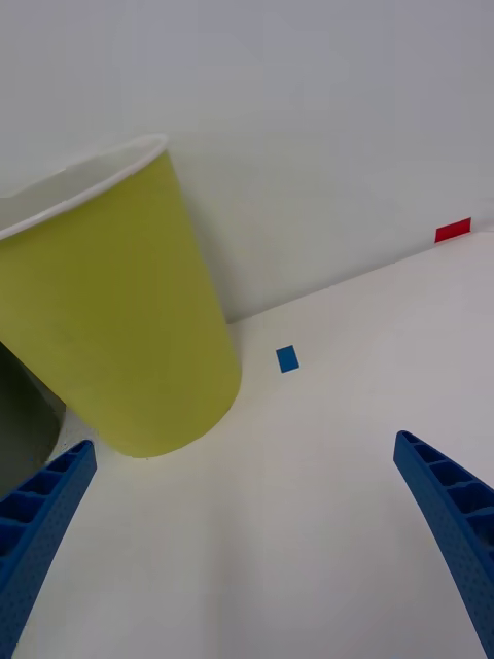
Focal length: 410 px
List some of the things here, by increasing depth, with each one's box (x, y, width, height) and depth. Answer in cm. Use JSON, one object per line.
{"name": "yellow-green paper cup", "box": [0, 135, 241, 322], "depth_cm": 26.8}
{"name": "blue tape piece", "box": [276, 345, 23, 28], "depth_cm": 41.6}
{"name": "red tape piece", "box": [434, 217, 37, 26], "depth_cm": 48.8}

